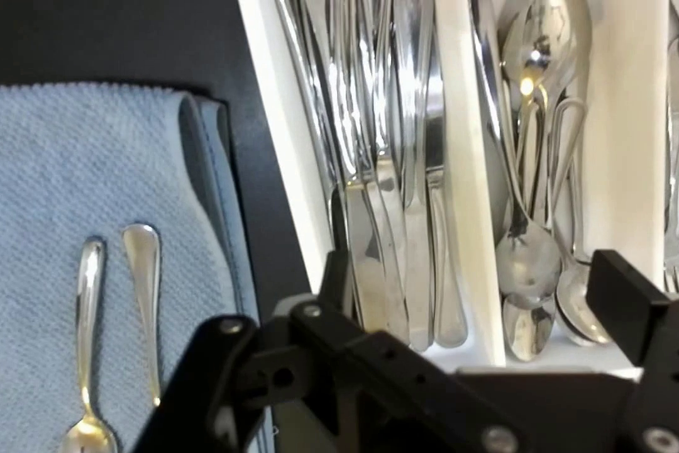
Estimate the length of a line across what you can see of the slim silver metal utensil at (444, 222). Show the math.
True size ≈ 19.3 cm
Edge pixels: (434, 36), (451, 347)
Size in pixels = √((451 - 434)² + (347 - 36)²) = 311 px
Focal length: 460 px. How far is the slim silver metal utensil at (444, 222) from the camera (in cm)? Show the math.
Distance from the camera = focal length × true size / size in pixels = 460 × 19.3 / 311 = 28.5 cm
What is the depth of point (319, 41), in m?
0.237
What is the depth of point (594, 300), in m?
0.160
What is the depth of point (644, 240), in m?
0.260
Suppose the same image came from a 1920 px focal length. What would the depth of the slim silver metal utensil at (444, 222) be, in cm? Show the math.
Distance from the camera = focal length × true size / size in pixels = 1920 × 19.3 / 311 = 119.2 cm
